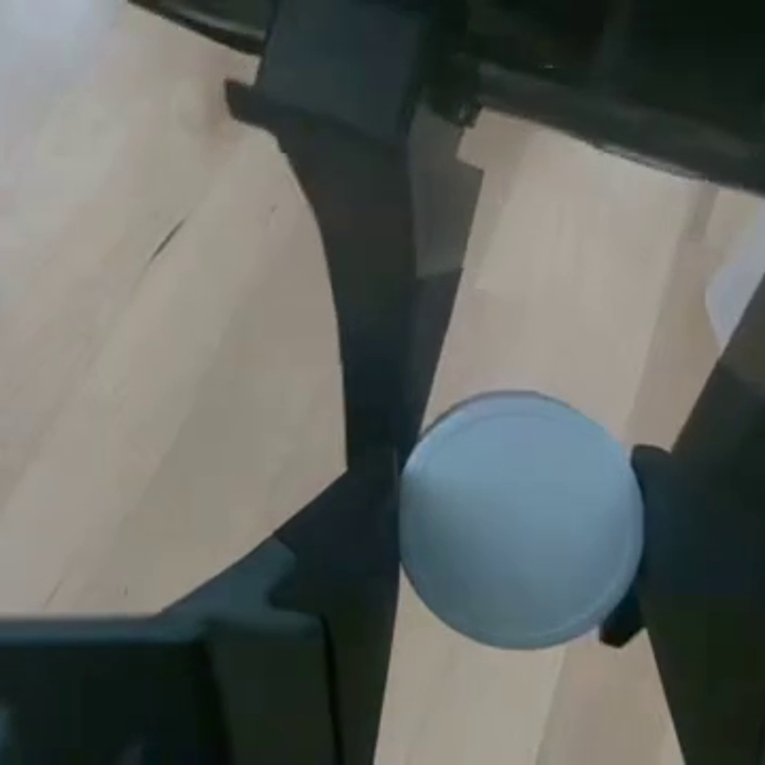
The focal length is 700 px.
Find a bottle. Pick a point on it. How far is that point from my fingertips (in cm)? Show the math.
Where the fingertips would meet: at (500, 505), depth ~ 10.9 cm
Bottle: at (521, 521), depth ~ 10.6 cm
Forward = object depth - fingertip depth = 10.6 - 10.9 = -0.3 cm
Right of the fingertips ~ 0.3 cm
Down from the fingertips ~ 0.2 cm
Total distance = sqrt(forward**2 + right**2 + down**2) = sqrt((-0.3)**2 + 0.3**2 + 0.2**2) = 0.5 cm
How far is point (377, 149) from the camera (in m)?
0.100
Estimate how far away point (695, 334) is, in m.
0.359
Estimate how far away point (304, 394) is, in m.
0.316
